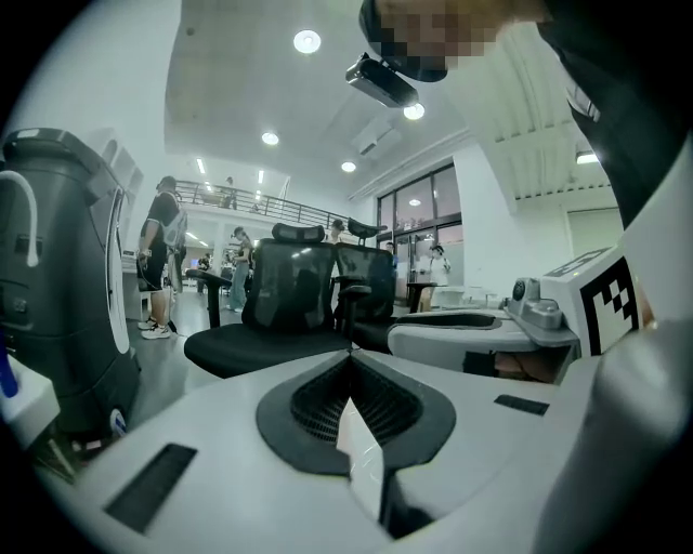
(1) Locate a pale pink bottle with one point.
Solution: I can't find the pale pink bottle in this picture.
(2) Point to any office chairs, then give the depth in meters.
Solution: (287, 298), 0.89 m
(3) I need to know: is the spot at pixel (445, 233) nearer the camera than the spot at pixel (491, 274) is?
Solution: No.
